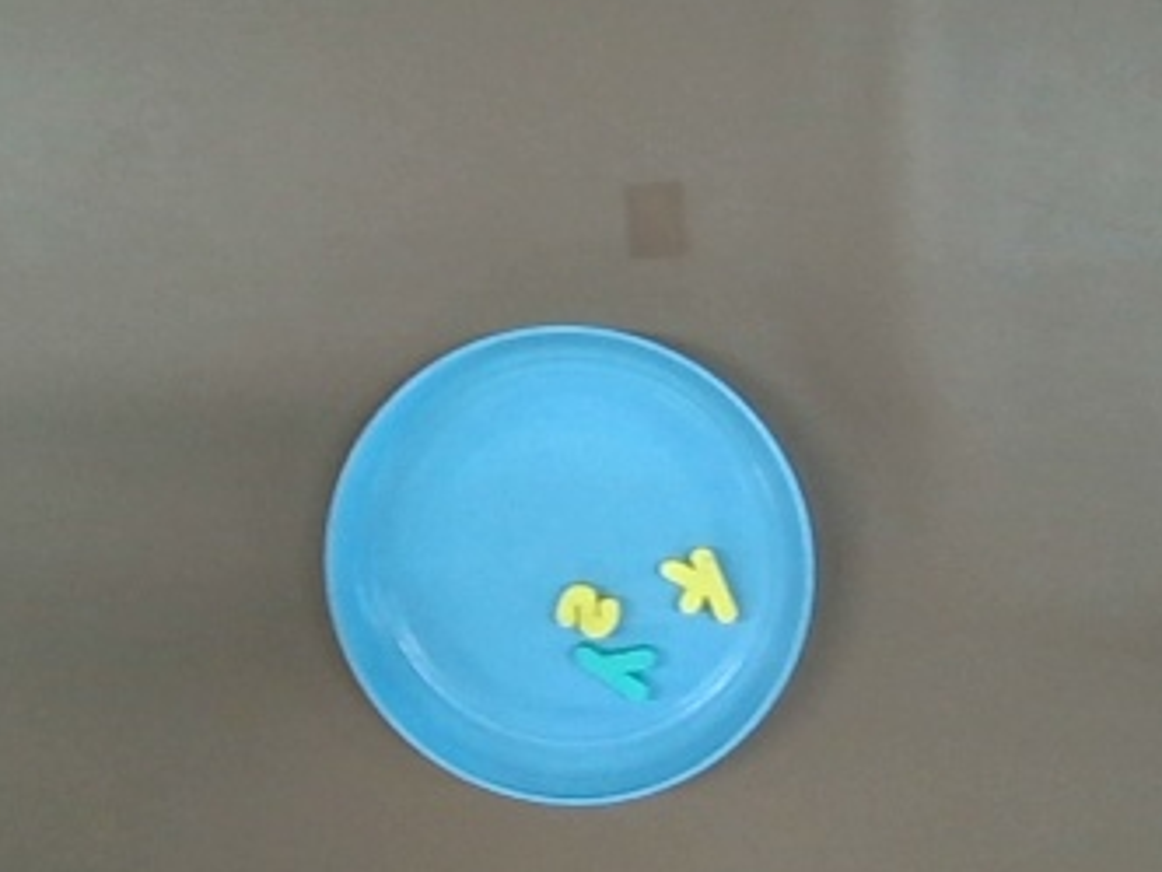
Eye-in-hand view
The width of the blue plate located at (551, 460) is 0.198 meters.
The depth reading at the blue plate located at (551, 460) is 0.559 meters.
